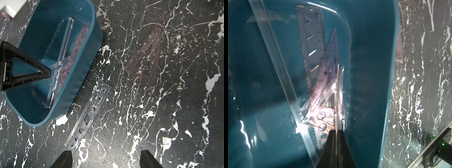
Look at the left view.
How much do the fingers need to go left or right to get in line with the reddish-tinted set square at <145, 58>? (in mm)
68 mm right
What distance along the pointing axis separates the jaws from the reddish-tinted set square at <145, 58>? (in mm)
165 mm
